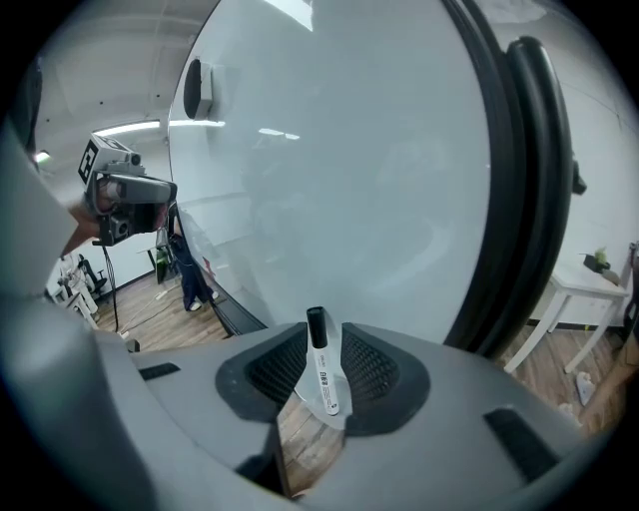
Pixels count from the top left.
foreground pick, the point at column 248, row 182 vs the point at column 350, row 141	The point at column 350, row 141.
depth to the point at column 245, row 148	0.136 meters.
which farther the point at column 366, row 224 vs the point at column 287, row 217	The point at column 287, row 217.
the point at column 317, row 111 depth estimate	0.081 meters.
the point at column 331, row 173 range from camera	0.093 meters.
true distance the point at column 287, row 217 to the point at column 350, row 141	0.082 meters.
